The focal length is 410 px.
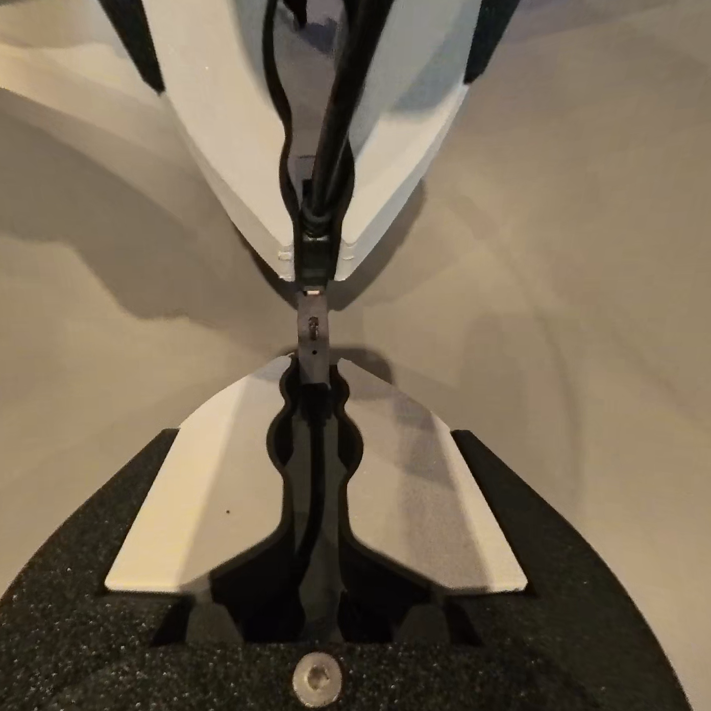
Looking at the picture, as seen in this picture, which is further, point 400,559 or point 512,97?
point 512,97

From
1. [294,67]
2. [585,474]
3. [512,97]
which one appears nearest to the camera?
[585,474]

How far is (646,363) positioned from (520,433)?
0.072m

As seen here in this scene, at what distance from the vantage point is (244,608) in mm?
65

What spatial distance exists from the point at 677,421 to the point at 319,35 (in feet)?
0.885

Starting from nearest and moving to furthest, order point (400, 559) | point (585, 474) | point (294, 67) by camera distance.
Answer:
point (400, 559) → point (585, 474) → point (294, 67)

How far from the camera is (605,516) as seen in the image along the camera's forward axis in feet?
0.528

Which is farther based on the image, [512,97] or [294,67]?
[512,97]

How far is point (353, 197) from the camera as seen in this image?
105mm

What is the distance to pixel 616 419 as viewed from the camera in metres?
0.180

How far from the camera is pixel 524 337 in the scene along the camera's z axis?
0.623ft

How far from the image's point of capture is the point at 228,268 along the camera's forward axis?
0.177 m

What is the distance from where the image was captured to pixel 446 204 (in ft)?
0.706

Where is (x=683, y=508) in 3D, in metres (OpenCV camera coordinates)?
(0.126, 0.062, 0.168)

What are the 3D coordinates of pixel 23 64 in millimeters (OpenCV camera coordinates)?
(-167, -143, 205)

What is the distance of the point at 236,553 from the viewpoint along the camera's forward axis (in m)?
0.062

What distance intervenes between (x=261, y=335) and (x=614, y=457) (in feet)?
0.494

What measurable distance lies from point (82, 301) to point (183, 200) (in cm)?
6.4

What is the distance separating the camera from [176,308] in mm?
165

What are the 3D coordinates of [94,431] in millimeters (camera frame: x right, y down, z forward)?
(-95, 28, 138)

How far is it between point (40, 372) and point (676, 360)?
265mm

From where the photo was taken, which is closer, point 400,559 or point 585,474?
point 400,559

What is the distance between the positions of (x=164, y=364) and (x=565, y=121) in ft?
0.833
